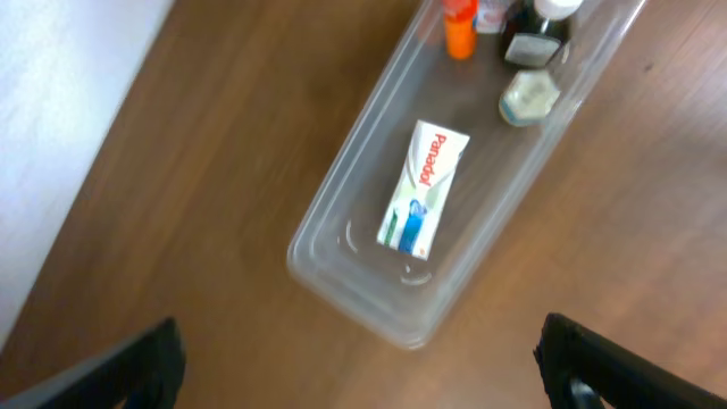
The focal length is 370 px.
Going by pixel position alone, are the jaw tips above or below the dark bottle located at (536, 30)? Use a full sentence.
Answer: In the photo, the jaw tips are below the dark bottle located at (536, 30).
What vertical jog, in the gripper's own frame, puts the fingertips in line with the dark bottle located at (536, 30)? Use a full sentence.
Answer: In the gripper's frame, the dark bottle located at (536, 30) sits relative to its pointing line, up or down, at 6.9 centimetres up.
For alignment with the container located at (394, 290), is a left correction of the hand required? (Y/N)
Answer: N.
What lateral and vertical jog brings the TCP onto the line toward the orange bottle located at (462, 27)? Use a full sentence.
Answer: The gripper is lined up with the orange bottle located at (462, 27) once it moves 8.0 centimetres right and 7.0 centimetres up.
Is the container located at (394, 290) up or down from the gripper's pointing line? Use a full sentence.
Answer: In the gripper's frame, pointing straight at the container located at (394, 290) requires the gripper to move down.
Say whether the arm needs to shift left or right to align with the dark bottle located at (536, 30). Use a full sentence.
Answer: To center on the dark bottle located at (536, 30), the arm must translate right.
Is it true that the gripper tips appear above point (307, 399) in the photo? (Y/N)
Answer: Y.
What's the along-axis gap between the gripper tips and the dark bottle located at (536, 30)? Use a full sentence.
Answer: Along the tool axis, the dark bottle located at (536, 30) sits beyond the tool tip by 24.1 centimetres.
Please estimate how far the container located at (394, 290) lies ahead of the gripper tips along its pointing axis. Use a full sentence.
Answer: The gripper's remaining advance to be level with the container located at (394, 290) is 23.9 centimetres.
